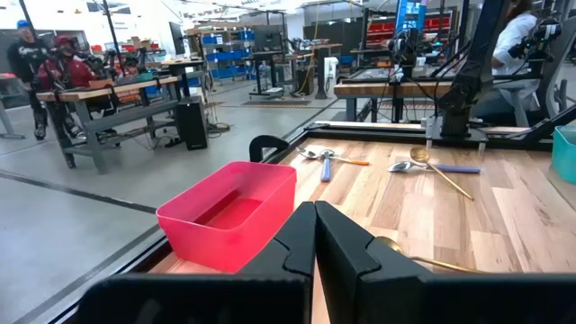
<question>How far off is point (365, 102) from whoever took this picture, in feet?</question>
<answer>about 6.9 feet</answer>
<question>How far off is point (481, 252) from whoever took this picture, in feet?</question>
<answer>about 1.1 feet</answer>
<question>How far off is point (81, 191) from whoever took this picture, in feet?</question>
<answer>about 8.8 feet</answer>
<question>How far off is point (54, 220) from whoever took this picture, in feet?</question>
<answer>about 7.3 feet</answer>
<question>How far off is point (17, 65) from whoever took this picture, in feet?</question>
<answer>about 10.5 feet</answer>
